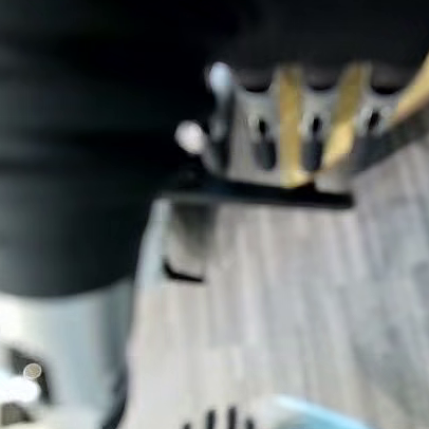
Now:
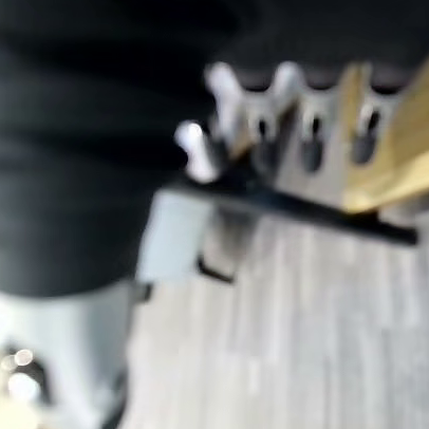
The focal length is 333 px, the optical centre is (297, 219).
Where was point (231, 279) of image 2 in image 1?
[202, 278]
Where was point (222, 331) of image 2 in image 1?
[201, 328]
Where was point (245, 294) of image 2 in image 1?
[217, 288]
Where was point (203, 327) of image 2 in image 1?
[182, 329]
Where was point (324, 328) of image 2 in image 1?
[291, 299]
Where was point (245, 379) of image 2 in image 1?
[230, 367]
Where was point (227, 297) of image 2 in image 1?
[200, 296]
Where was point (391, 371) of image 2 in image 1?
[350, 321]
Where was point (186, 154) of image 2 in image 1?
on the gripper
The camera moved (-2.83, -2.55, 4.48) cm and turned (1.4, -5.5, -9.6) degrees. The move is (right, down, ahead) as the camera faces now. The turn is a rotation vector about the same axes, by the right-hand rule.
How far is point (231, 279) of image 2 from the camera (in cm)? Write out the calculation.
Match in image 1: (202, 278)
Lens distortion: small
With the camera's turn undone = (202, 278) rotated by (-1.4, 5.5, 9.6) degrees = (226, 271)
Parallax in y = 271 − 279 = -8 px, too small to triangulate
Depth by eye ≈ 119.4 cm
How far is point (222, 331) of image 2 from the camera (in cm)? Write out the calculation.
Match in image 1: (201, 328)
Lens distortion: small
With the camera's turn undone = (201, 328) rotated by (-1.4, 5.5, 9.6) degrees = (217, 320)
Parallax in y = 320 − 331 = -11 px
Pixels from centre = 320 − 219 = 101 px
Depth = (focal length × move down − pixels from centre × move ahead) / parallax = (333 × (-2.55) − 101 × 4.48) / (-11) = (-849.15 − 452.48) / (-11) = -1301.63 / (-11) = 118.3 cm
